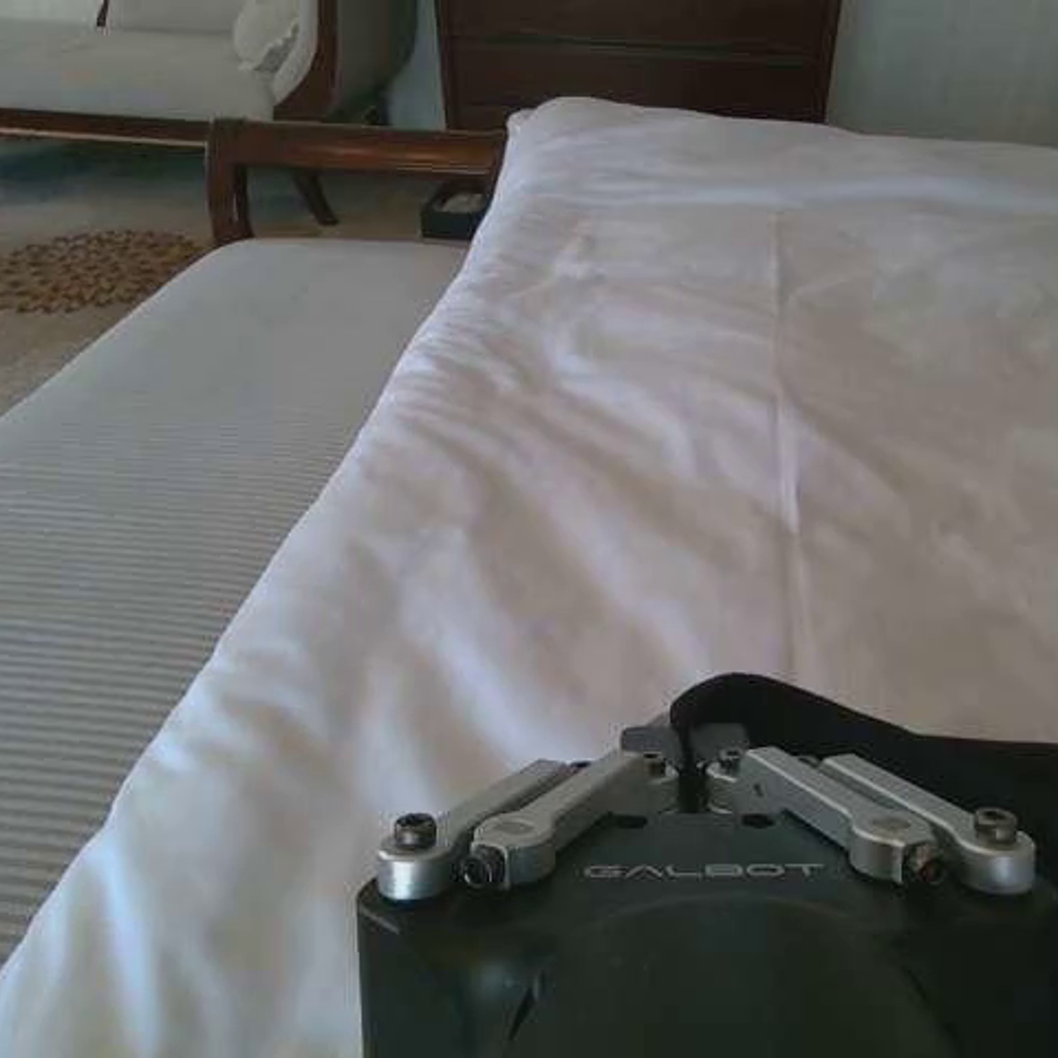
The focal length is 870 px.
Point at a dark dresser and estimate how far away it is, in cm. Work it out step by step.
Pixel: (721, 56)
Opposite edges: (441, 63), (829, 63)
Apparent size = 829 - 441 = 388 px
Physical size ≈ 112.1 cm
Distance = focal length × physical size / apparent size = 870 × 112.1 / 388 = 251.4 cm
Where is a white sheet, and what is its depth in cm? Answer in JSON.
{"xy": [942, 435], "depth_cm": 58.2}
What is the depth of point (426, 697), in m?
0.404
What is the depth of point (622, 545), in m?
0.488
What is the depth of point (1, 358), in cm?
189.9
